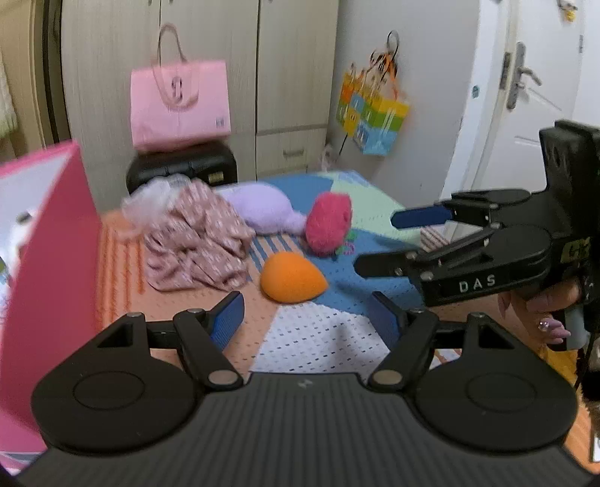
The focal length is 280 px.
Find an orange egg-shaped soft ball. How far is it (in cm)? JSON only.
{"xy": [290, 280], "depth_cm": 21.3}
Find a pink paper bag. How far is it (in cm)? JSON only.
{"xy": [180, 103], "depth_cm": 73.0}
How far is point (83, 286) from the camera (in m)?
0.175
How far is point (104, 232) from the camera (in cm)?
27.2
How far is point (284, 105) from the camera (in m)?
1.046
